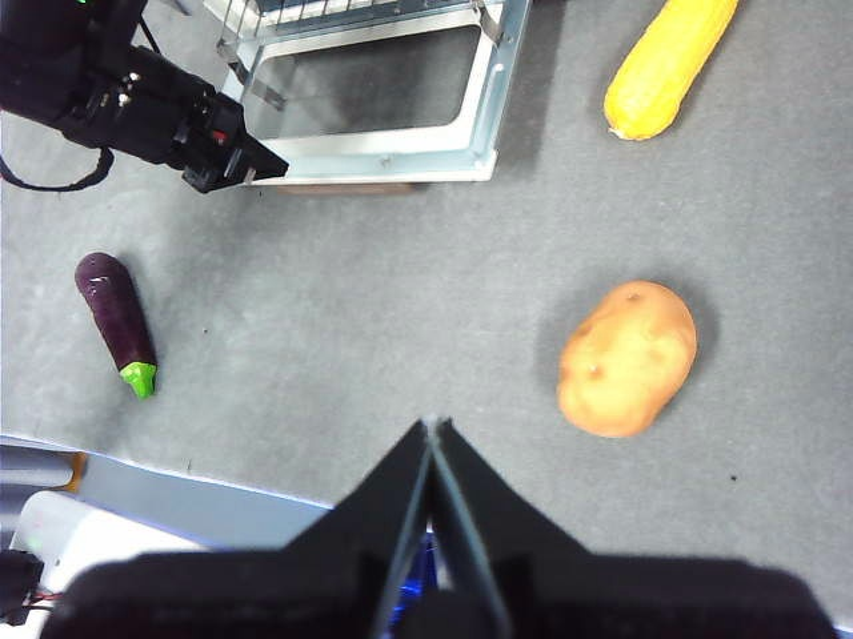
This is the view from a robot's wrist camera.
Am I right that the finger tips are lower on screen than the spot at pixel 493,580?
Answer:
no
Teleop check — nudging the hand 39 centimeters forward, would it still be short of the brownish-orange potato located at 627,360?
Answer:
no
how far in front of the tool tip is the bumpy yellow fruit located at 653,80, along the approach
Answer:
about 28.4 centimeters
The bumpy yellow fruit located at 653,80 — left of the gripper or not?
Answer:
no
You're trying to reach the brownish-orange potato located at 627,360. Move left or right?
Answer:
right
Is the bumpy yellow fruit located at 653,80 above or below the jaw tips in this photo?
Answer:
above
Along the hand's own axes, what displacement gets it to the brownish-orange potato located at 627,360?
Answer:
right 10.2 centimeters, down 6.5 centimeters, forward 17.7 centimeters
